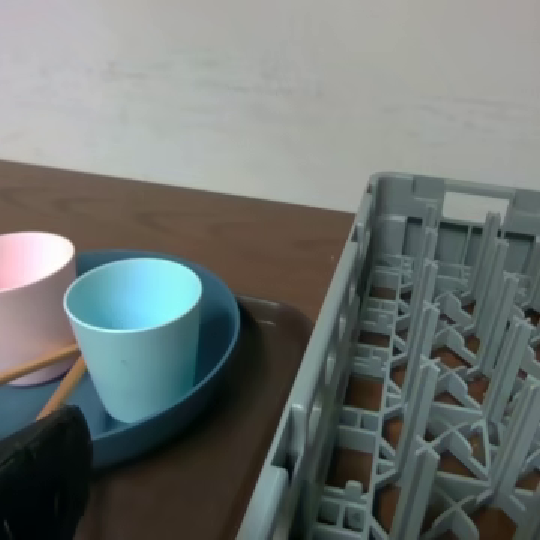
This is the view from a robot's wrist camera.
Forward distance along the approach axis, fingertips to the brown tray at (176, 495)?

Approximately 11.9 centimetres.

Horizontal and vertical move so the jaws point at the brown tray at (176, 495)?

8.0 centimetres to the left, 15.4 centimetres down.

